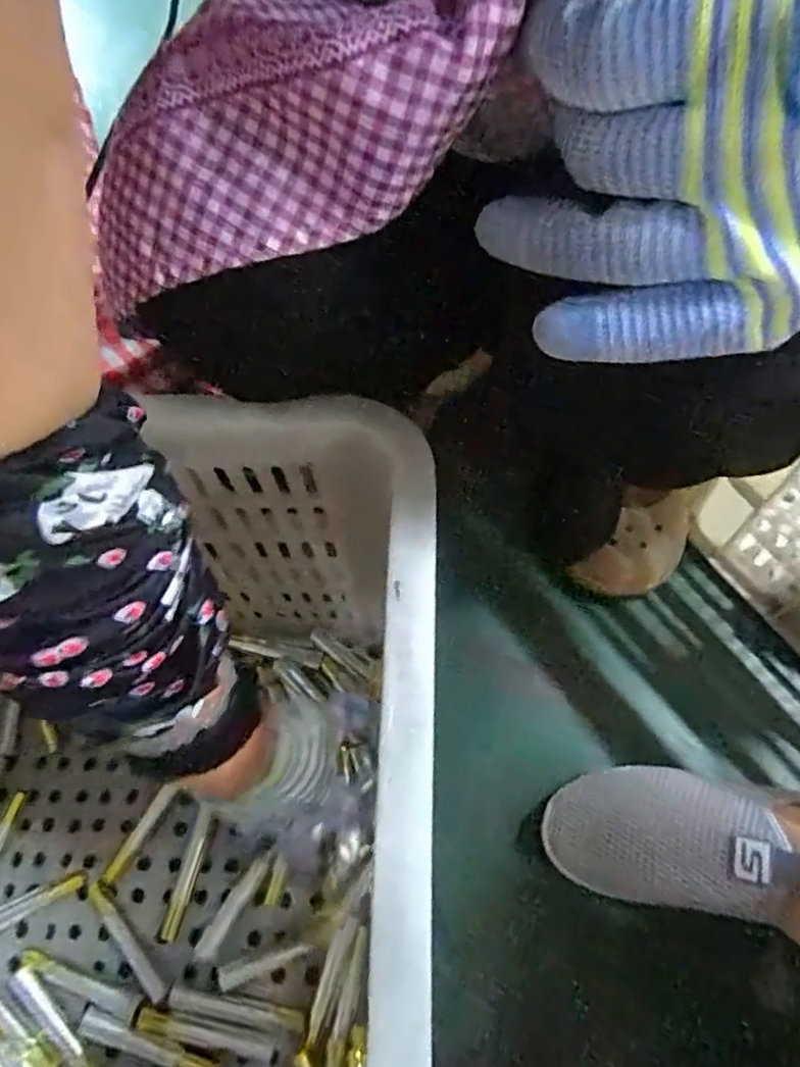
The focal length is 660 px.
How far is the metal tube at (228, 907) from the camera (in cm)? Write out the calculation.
Edges: (269, 850), (197, 963)
Real size ≈ 9.0 cm
Apparent size = √((269 − 197)² + (963 − 850)²) = 134 px
Distance = focal length × real size / apparent size = 660 × 9.0 / 134 = 44.3 cm
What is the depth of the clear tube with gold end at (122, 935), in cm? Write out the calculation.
Edges: (90, 883), (163, 1003)
Real size ≈ 9.4 cm
Apparent size = √((163 − 90)² + (1003 − 883)²) = 140 px
Distance = focal length × real size / apparent size = 660 × 9.4 / 140 = 44.3 cm
